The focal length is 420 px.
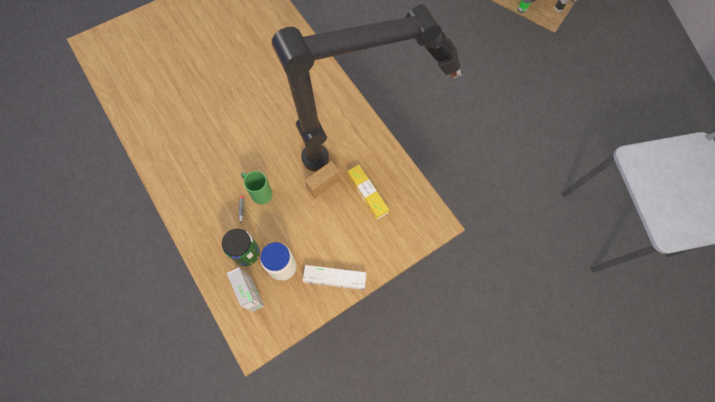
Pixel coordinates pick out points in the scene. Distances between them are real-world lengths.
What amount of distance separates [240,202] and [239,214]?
41mm

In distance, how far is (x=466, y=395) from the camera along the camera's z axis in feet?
5.827

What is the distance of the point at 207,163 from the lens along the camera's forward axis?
1436 millimetres

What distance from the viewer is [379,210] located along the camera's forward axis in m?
1.356

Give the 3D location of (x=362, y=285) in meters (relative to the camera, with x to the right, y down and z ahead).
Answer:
(0.016, 0.252, 1.273)

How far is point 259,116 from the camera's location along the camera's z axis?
4.936 ft

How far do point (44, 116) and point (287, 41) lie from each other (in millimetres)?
1930

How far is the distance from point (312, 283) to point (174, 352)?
0.895 meters

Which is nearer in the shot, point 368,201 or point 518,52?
point 368,201

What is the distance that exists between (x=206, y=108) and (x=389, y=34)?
776mm

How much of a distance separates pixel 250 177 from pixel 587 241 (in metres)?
1.613

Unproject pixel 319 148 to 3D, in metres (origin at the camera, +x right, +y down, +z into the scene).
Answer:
(-0.120, -0.165, 1.340)

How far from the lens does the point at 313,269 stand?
128.5cm

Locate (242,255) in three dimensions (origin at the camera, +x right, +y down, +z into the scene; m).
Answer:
(-0.328, 0.155, 1.208)

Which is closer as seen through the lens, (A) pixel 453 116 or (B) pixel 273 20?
(B) pixel 273 20

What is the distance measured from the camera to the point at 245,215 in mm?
1377

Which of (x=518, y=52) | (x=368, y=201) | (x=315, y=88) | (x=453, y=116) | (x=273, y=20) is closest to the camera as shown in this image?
(x=368, y=201)

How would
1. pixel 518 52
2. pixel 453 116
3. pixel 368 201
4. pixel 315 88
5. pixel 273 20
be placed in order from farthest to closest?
pixel 518 52 > pixel 453 116 > pixel 273 20 > pixel 315 88 > pixel 368 201

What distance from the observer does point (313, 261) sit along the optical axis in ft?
4.373

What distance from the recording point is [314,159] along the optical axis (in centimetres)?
139.4

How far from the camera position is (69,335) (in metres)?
1.811

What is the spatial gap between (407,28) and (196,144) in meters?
0.818
